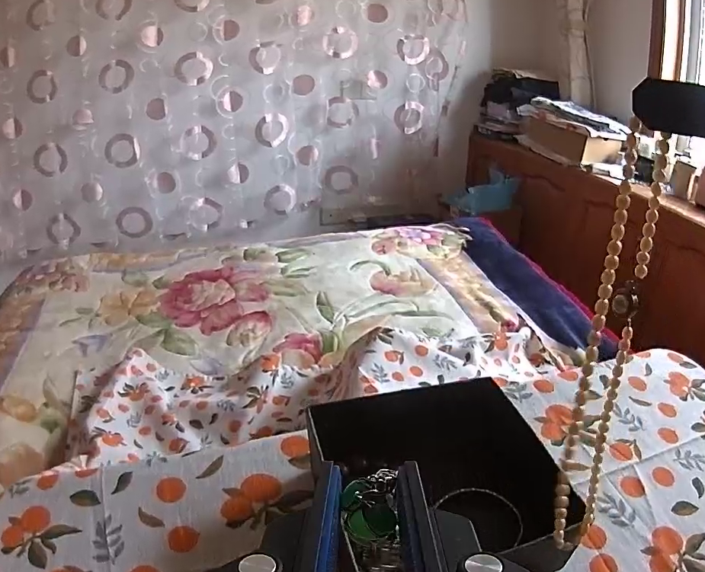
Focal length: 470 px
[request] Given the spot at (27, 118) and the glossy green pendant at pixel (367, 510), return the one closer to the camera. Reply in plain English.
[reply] Depth-wise, of the spot at (27, 118) and the glossy green pendant at pixel (367, 510), the nearer is the glossy green pendant at pixel (367, 510).
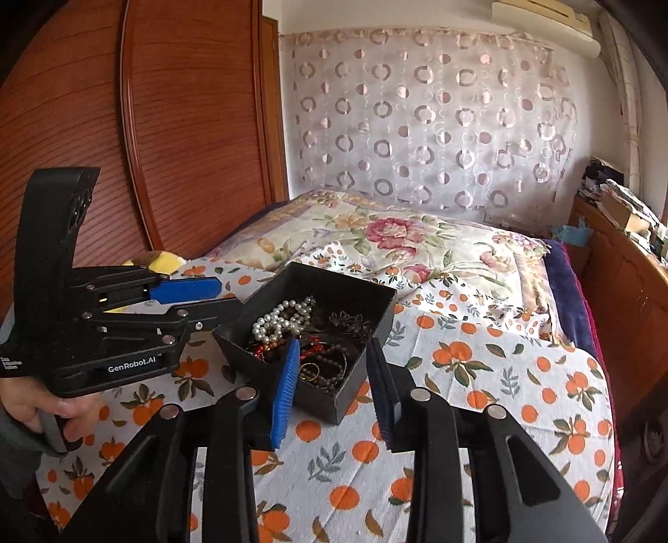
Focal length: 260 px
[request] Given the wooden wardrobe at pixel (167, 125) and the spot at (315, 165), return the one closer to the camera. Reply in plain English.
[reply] Depth-wise, of the wooden wardrobe at pixel (167, 125) and the spot at (315, 165), the nearer is the wooden wardrobe at pixel (167, 125).
